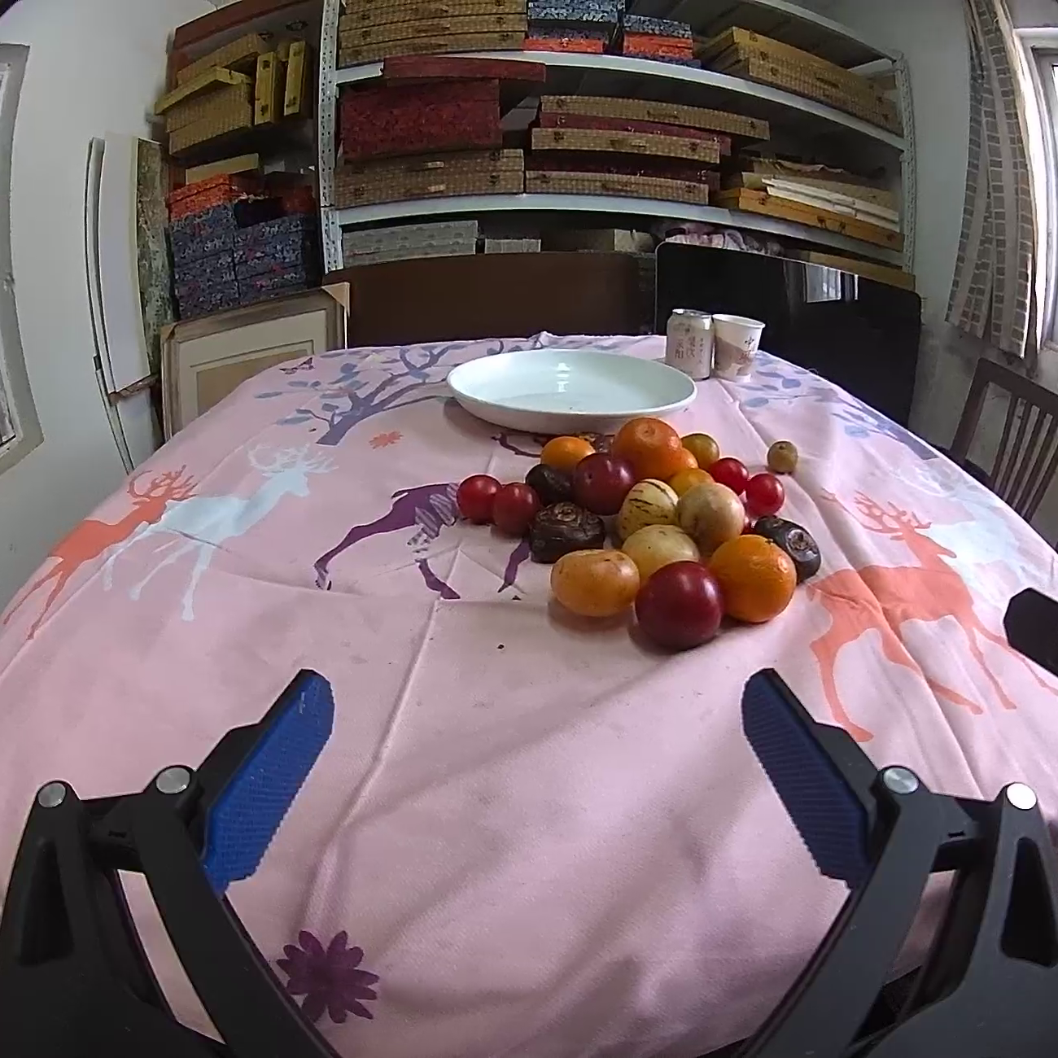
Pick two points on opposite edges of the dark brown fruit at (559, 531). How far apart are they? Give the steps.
Physical size ≈ 4.3 cm
Edges: (529, 540), (601, 519)
Size in pixels = sqrt((601 - 529)^2 + (540 - 519)^2) = 75 px
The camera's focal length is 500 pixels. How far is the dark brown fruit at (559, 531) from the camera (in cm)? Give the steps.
Depth = focal length * physical size / size in pixels = 500 * 4.3 / 75 = 28.7 cm
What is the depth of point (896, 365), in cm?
126.0
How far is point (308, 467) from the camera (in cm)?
39.2
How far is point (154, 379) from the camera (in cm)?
118.8
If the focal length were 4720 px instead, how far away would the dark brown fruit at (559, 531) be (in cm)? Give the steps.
Depth = focal length * physical size / size in pixels = 4720 * 4.3 / 75 = 270.6 cm
